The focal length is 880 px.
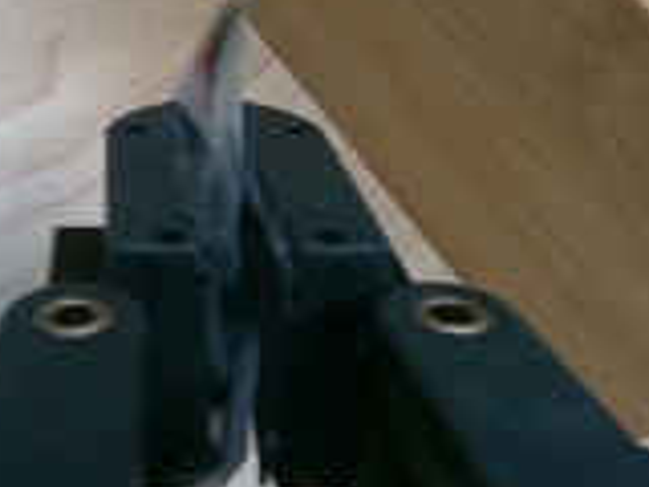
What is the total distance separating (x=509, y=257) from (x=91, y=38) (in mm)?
106

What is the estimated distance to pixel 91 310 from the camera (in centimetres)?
7.5

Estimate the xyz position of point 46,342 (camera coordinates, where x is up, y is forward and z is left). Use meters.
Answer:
(-0.008, 0.070, 0.023)

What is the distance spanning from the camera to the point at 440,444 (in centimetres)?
6.6

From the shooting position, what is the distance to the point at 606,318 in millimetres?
198

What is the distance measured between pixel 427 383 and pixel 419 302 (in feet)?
0.043

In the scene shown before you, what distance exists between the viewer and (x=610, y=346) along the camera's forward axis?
20.0cm

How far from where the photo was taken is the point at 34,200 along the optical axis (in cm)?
16.9

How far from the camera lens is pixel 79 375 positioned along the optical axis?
0.218 feet

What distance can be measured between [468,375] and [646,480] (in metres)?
0.014

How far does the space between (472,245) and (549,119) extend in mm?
37

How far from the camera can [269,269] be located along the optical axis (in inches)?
3.46

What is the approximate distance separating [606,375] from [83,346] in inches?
6.17

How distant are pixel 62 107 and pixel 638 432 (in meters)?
0.142

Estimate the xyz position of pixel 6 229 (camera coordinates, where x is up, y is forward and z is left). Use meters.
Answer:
(0.003, 0.163, 0.061)

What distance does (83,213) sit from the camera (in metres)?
0.173

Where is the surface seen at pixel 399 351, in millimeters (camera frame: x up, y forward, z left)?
(-9, 75, -6)

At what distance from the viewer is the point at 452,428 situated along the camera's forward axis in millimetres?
66
